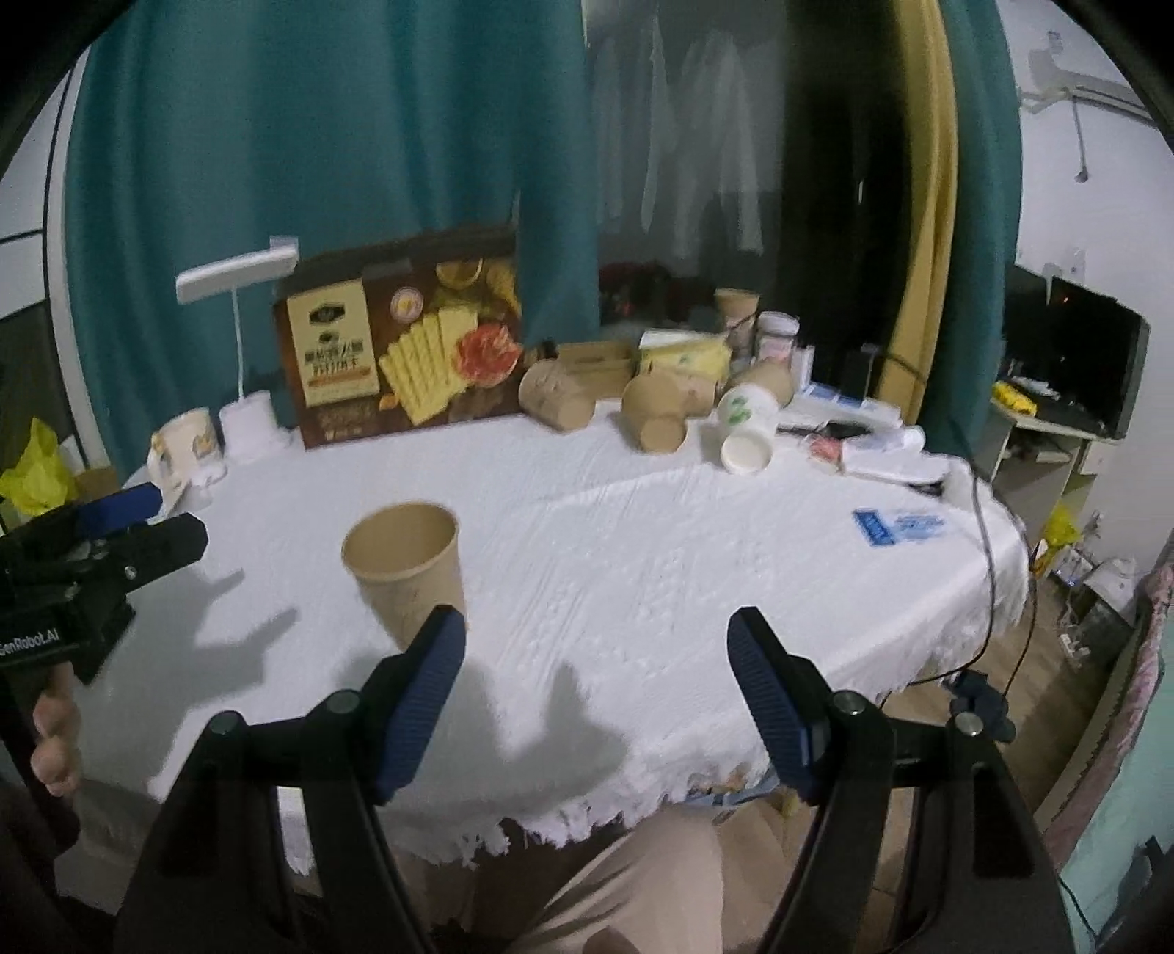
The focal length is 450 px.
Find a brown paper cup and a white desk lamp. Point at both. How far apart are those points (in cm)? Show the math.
Brown paper cup: at (552, 395), depth ~ 53.6 cm
White desk lamp: at (250, 428), depth ~ 51.7 cm
Difference across the image ~ 45.4 cm
Depth difference = 53.6 - 51.7 = 1.9 cm
Distance = sqrt(difference across the image**2 + depth difference**2) = sqrt(45.4**2 + 1.9**2) = 45.4 cm
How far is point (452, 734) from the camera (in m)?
0.22
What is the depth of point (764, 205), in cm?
111.2
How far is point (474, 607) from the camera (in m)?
0.31
